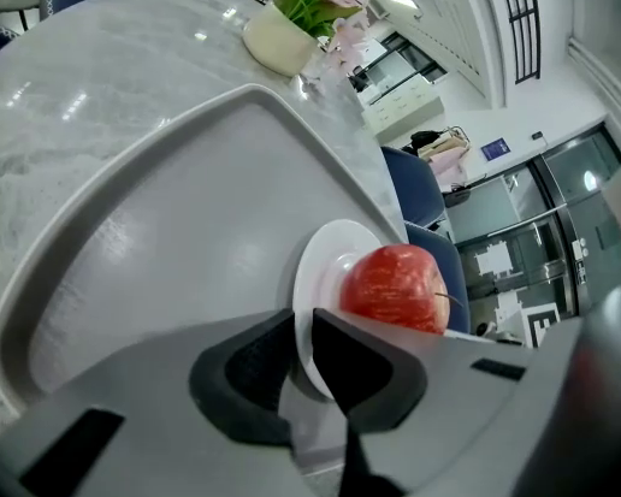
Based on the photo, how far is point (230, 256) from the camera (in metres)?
0.104

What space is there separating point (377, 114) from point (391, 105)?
367mm

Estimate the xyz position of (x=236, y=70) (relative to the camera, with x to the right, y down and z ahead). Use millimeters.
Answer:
(-90, -215, 150)

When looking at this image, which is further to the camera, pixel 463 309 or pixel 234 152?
pixel 463 309

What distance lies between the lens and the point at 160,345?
0.068 m

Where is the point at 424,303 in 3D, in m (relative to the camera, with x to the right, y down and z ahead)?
(0.077, 0.039, 0.113)

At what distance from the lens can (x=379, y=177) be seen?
14.56 inches

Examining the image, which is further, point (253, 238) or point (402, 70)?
point (402, 70)

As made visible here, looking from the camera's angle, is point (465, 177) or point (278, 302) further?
point (465, 177)

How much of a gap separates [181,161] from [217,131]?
0.039 metres

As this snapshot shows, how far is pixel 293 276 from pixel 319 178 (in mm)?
106

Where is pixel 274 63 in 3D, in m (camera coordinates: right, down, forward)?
(-0.051, -0.272, 0.185)

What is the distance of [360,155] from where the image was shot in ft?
1.064

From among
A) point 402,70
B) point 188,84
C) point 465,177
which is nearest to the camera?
point 188,84

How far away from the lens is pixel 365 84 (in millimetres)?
3401

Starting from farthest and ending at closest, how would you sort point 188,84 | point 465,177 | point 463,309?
point 465,177
point 463,309
point 188,84

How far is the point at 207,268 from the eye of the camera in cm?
9.3

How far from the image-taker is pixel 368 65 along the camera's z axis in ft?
11.234

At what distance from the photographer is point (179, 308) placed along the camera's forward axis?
79 mm

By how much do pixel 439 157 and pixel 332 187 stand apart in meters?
3.234

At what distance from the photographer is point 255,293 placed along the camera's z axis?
0.111 metres

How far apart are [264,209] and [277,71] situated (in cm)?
25.6

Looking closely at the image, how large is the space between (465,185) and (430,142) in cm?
93.2
